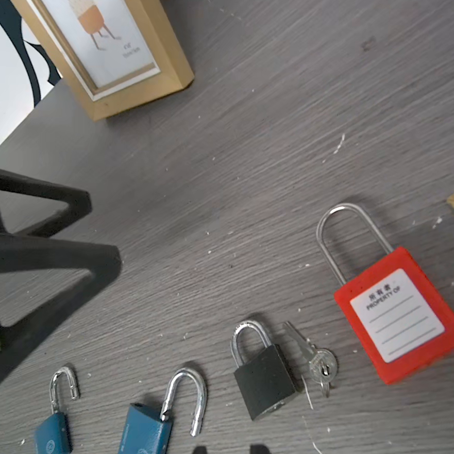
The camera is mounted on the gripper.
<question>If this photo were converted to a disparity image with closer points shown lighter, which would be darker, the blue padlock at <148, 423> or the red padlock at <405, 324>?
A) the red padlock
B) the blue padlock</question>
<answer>B) the blue padlock</answer>
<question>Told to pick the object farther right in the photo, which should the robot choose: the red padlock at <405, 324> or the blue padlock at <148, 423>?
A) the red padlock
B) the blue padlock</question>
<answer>A) the red padlock</answer>
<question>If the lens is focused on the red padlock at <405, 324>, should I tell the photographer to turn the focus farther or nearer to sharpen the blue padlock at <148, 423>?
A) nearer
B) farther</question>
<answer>B) farther</answer>
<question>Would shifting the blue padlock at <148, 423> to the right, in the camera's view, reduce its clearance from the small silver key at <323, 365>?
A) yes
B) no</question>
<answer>A) yes</answer>
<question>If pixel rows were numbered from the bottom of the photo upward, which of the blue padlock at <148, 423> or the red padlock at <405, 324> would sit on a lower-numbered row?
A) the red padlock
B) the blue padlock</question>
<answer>B) the blue padlock</answer>
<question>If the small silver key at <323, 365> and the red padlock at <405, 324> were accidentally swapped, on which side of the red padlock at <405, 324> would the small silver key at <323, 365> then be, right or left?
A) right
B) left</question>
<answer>A) right</answer>
